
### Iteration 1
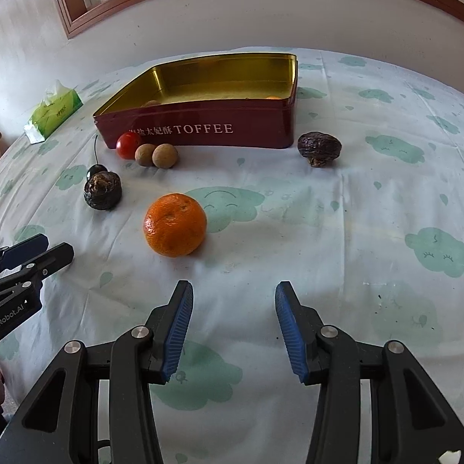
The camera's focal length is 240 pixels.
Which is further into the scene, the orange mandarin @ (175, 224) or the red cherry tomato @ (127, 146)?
red cherry tomato

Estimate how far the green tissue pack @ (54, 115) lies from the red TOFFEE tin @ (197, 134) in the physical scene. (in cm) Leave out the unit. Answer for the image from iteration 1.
40.1


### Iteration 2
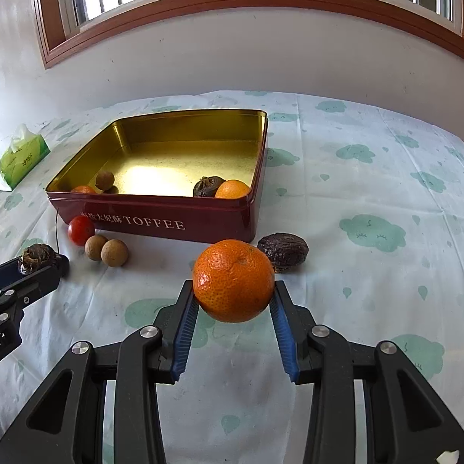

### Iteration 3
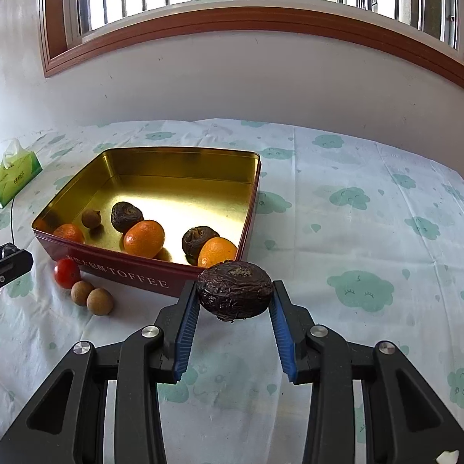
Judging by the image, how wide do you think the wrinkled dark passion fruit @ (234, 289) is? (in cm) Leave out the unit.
3.5

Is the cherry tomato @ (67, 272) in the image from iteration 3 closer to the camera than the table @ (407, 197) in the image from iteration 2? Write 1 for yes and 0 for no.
1

